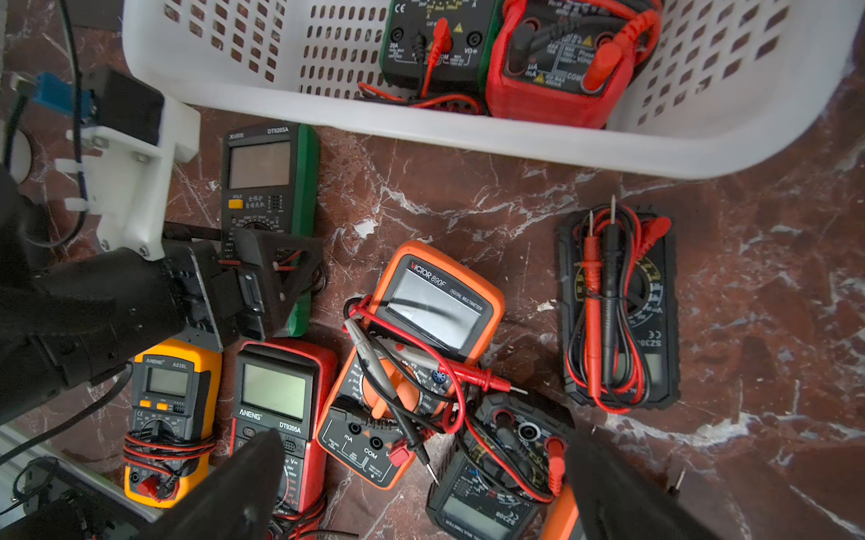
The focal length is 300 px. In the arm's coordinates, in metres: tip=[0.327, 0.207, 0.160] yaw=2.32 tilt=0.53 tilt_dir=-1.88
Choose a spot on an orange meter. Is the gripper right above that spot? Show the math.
Orange meter: pixel (435, 304)
Where the gripper would land: (468, 353)
Gap right in the image ≈ -0.022 m
Gap up in the image ≈ 0.030 m
Image right, in the arm's axes = (cos(yaw), sin(yaw)) = (cos(2.32), sin(2.32)) = (-0.681, 0.732)
Image up, in the arm's axes = (-sin(yaw), cos(yaw)) = (-0.732, -0.681)
Move = gap right × image right + gap up × image up = -0.022 × (-0.681, 0.732) + 0.030 × (-0.732, -0.681) = (-0.007, -0.037) m
Target = tip + move = (0.327, 0.207) + (-0.007, -0.037) = (0.320, 0.170) m
Distance to move = √((-0.007)² + (-0.037)²) = 0.038 m
Lined up (within 0.02 m)? 0.038 ≥ 0.02, so no
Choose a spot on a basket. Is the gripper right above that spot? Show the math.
Basket: pixel (467, 140)
Where the gripper would land: (468, 353)
Gap right in the image ≈ 0.006 m
Gap up in the image ≈ 0.105 m
Image right, in the arm's axes = (cos(yaw), sin(yaw)) = (cos(2.32), sin(2.32)) = (-0.681, 0.732)
Image up, in the arm's axes = (-sin(yaw), cos(yaw)) = (-0.732, -0.681)
Move = gap right × image right + gap up × image up = 0.006 × (-0.681, 0.732) + 0.105 × (-0.732, -0.681) = (-0.081, -0.067) m
Target = tip + move = (0.327, 0.207) + (-0.081, -0.067) = (0.246, 0.140) m
Distance to move = √((-0.081)² + (-0.067)²) = 0.105 m
Lined up (within 0.02 m)? 0.105 ≥ 0.02, so no
